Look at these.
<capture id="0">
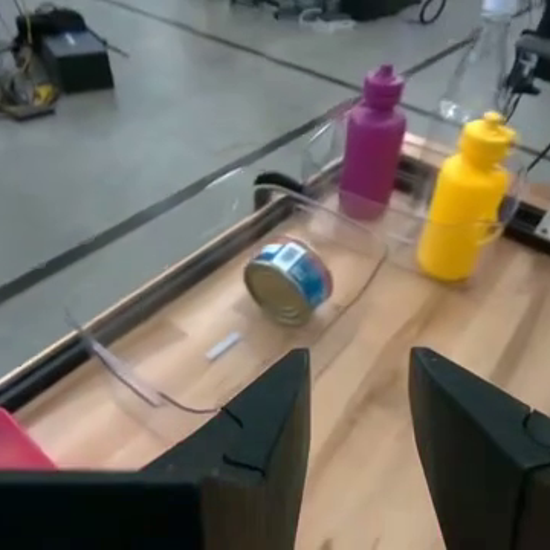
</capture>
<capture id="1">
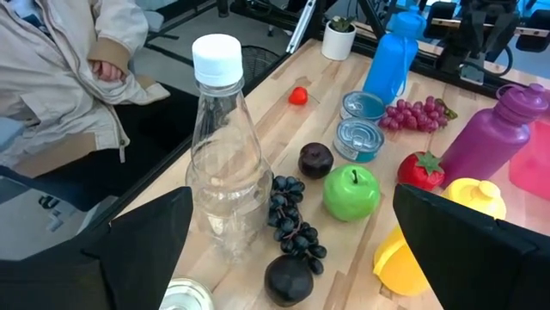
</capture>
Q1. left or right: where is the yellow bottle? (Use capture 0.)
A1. Right

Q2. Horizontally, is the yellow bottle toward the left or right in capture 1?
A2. Right

